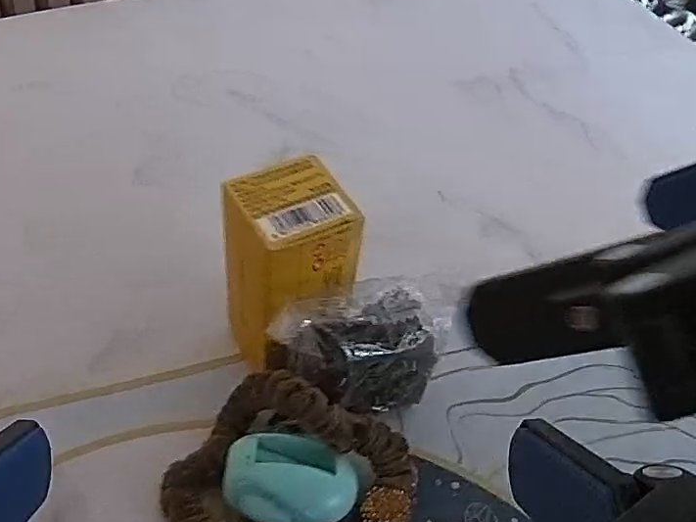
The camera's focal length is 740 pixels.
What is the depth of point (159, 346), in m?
0.258
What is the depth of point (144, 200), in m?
0.314
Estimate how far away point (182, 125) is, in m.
0.355
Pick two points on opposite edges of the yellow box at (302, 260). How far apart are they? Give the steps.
Physical span: about 4.0 cm
Opposite edges: (227, 266), (358, 257)
Span in the image = sqrt((358 - 227)^2 + (266 - 257)^2) = 131 px
